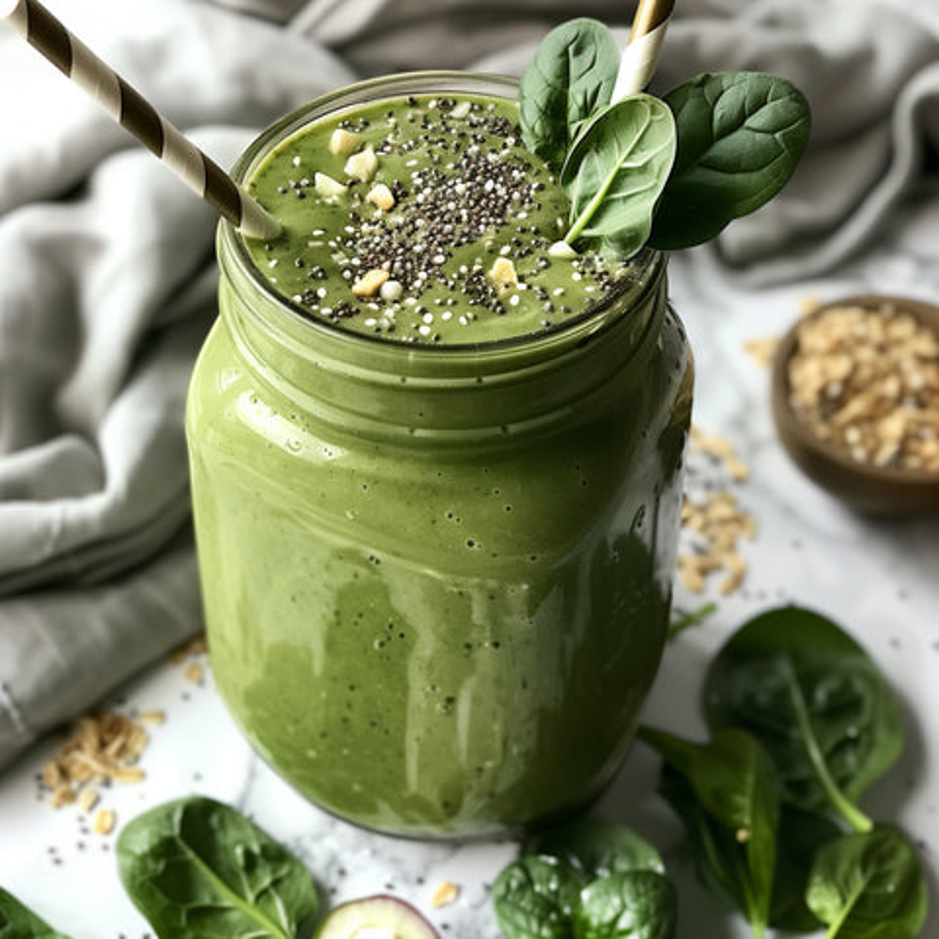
1. How wide must the gripper open to fit around the glass jar at 435,542? Use m. Format: JSON
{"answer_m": 0.078}
2. Tell me the distance between the camera and the jar rim at 382,345. Use m. Format: JSON
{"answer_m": 0.356}
3. What is the longest measurement of the glass jar at 435,542? Use m. Format: JSON
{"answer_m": 0.123}
4. dist the jar rim at 382,345 to the glass jar at 435,542? Use m. Format: JSON
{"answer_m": 0.036}
5. Give me the width of the jar rim at 382,345, please. Use m. Format: JSON
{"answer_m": 0.064}
6. In this picture, how far from the camera is the glass jar at 435,542? Use m. Format: JSON
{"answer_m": 0.375}
